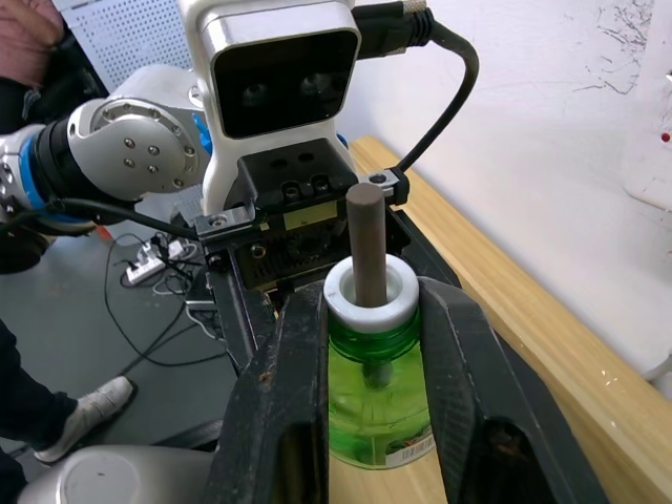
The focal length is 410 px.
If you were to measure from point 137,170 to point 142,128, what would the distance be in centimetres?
2.5

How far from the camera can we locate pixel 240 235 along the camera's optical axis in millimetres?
136

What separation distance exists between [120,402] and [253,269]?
3.894 feet

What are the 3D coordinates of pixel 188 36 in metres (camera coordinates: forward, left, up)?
(0.108, 0.041, 0.059)

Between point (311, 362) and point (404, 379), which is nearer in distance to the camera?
point (311, 362)

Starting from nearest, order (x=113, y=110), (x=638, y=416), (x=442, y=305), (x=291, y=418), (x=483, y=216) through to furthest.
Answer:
1. (x=291, y=418)
2. (x=442, y=305)
3. (x=113, y=110)
4. (x=638, y=416)
5. (x=483, y=216)

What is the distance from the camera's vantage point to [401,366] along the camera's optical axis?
3.86 inches

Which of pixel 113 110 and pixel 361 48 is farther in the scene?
pixel 113 110

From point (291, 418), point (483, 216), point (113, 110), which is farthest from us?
point (483, 216)

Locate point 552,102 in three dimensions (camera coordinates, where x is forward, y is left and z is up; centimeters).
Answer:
(34.6, -18.1, 13.1)

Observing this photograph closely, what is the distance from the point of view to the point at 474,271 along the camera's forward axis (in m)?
0.472

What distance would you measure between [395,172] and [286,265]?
6.0 cm

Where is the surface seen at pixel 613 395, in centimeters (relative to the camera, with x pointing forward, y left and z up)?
(34.5, -23.1, -11.8)

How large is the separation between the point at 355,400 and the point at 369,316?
1.09 inches

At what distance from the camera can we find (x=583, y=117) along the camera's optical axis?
321 mm

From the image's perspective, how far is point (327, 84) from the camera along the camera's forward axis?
0.127m

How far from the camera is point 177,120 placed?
0.199 meters

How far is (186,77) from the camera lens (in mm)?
212

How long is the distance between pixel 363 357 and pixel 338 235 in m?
0.065

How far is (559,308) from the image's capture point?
410 millimetres

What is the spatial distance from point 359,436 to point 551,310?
1.205 ft

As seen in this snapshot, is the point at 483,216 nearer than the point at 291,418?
No

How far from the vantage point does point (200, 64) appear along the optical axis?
0.360 ft
